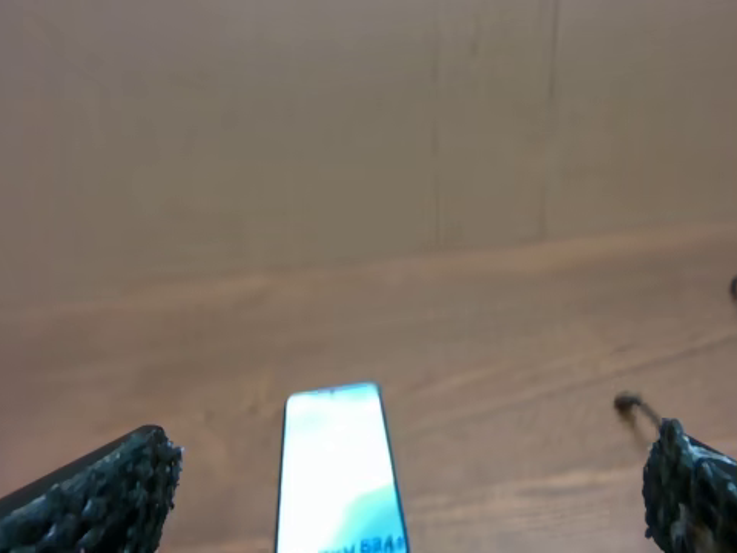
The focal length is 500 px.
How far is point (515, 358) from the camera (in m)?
0.443
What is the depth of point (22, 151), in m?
0.520
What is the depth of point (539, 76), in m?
0.593
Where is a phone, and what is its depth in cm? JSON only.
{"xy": [340, 516], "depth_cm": 29.6}
